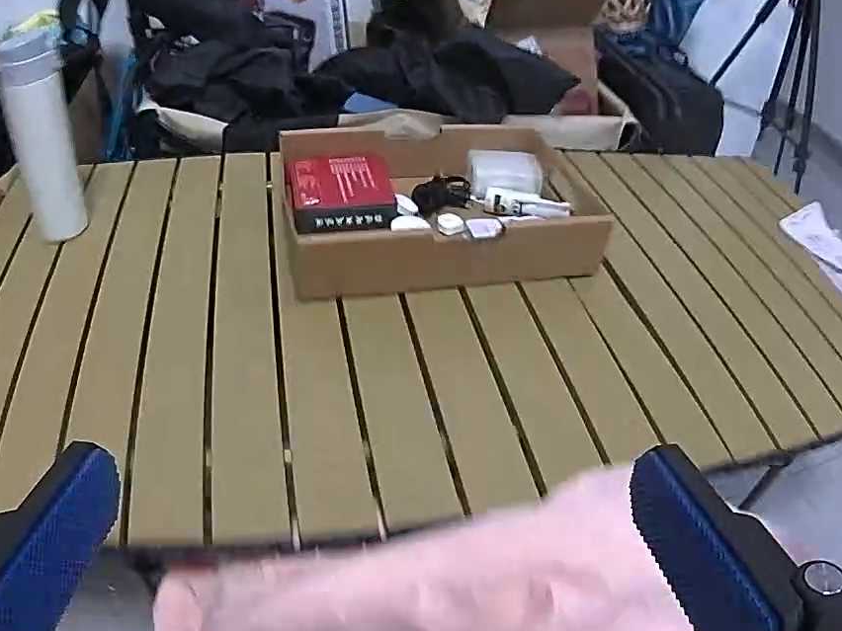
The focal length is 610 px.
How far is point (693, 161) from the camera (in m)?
0.858
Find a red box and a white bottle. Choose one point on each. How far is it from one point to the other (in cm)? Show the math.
Red box: pixel (339, 193), depth ~ 63.0 cm
White bottle: pixel (39, 136), depth ~ 53.1 cm
Offset across the image ~ 30.2 cm
Depth offset = 63.0 - 53.1 = 9.9 cm
Total distance = sqrt(offset across the image**2 + depth offset**2) = sqrt(30.2**2 + 9.9**2) = 31.8 cm
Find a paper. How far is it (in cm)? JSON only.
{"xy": [833, 252], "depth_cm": 67.6}
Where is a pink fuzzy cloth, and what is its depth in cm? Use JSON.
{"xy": [457, 620], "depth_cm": 28.2}
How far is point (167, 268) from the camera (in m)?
0.581
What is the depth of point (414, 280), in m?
0.564
